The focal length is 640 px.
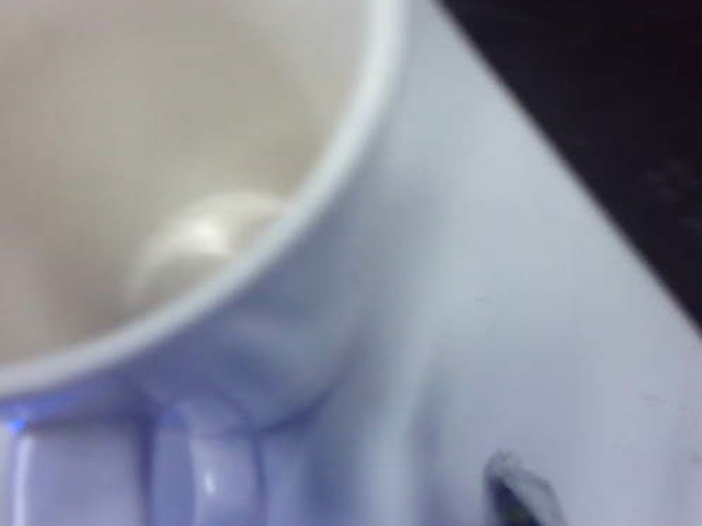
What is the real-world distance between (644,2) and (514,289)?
0.111 meters

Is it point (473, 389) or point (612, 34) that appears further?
point (612, 34)

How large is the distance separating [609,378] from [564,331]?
0.053 feet

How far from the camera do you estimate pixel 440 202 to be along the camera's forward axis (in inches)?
7.43

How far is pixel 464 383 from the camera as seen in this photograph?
0.562 ft

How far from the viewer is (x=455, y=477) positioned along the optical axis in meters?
0.164

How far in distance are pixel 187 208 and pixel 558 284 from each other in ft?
0.349

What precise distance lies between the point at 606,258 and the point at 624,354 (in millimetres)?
27

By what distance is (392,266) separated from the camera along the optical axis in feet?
0.600

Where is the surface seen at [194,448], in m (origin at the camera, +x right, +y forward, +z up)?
(-0.040, 0.168, -0.047)

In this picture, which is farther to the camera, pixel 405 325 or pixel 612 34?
pixel 612 34

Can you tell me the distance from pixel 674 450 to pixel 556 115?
0.100 m

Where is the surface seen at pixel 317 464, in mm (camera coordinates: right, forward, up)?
(-8, 166, -51)

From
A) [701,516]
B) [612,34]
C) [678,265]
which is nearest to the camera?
[701,516]

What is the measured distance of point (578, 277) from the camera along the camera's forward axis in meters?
0.179

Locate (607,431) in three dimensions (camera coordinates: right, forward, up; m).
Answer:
(0.066, 0.165, -0.043)

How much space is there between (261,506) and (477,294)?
7.9 cm

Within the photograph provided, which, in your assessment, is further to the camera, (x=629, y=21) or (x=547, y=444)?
(x=629, y=21)

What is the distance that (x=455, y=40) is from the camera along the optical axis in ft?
0.682

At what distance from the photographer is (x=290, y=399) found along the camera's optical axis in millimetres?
168

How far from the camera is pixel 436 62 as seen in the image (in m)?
0.205

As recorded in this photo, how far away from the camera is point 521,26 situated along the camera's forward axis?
20.7 centimetres

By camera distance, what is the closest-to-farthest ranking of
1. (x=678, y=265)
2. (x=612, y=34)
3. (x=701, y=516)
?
1. (x=701, y=516)
2. (x=678, y=265)
3. (x=612, y=34)
